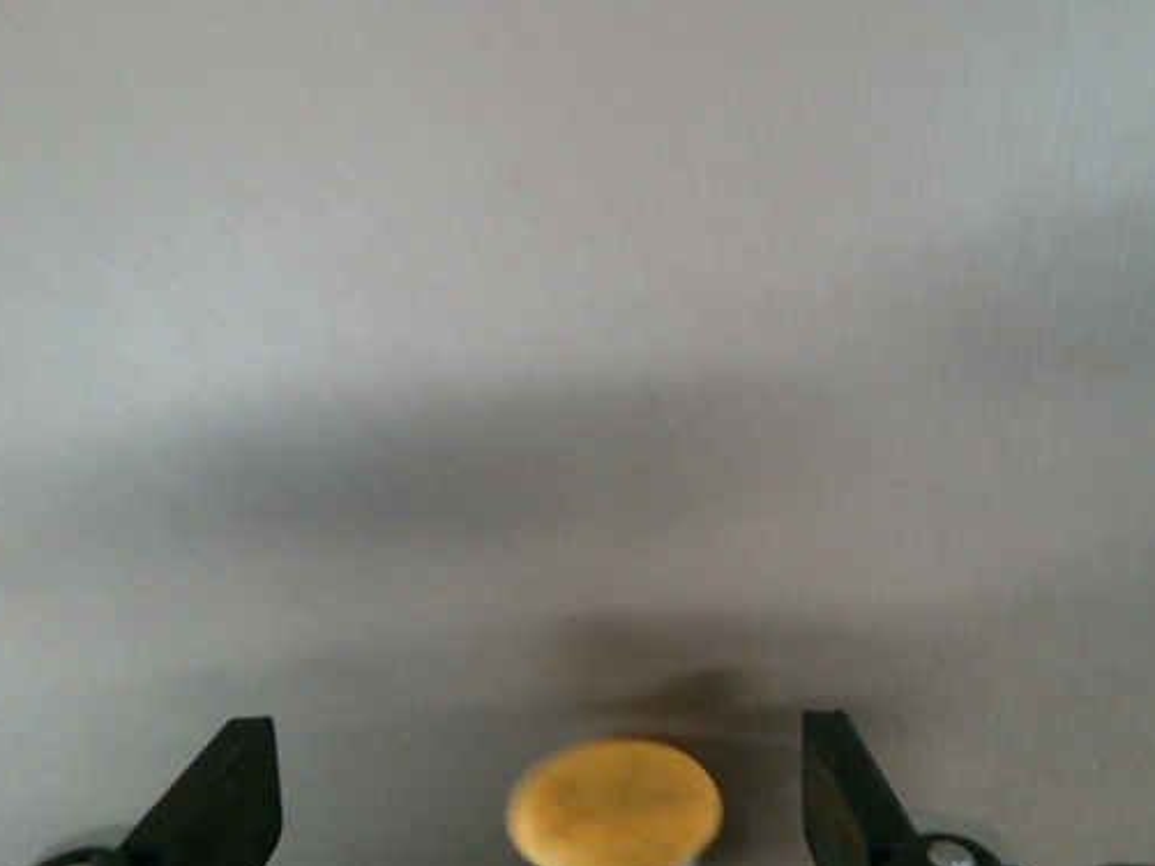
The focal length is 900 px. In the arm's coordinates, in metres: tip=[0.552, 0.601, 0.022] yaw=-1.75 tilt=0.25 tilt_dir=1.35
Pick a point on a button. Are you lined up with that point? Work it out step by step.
Button: at (614, 816)
Going straight down, the gripper lands at: (576, 677)
Offset right in the picture ≈ 0.013 m
Offset up in the picture ≈ -0.019 m
Picture right, in the arm's axes = (cos(yaw), sin(yaw)) = (cos(-1.75), sin(-1.75)) = (-0.178, -0.984)
Picture up, in the arm's axes = (-sin(yaw), cos(yaw)) = (0.984, -0.178)
Move = offset right · picture right + offset up · picture up = 0.013 · (-0.178, -0.984) + (-0.019) · (0.984, -0.178) = (-0.021, -0.009) m
Target = tip + move = (0.552, 0.601) + (-0.021, -0.009) = (0.531, 0.592) m
Distance to move = √((-0.021)² + (-0.009)²) = 0.023 m
Lined up (within 0.02 m)? 0.023 ≥ 0.02, so no
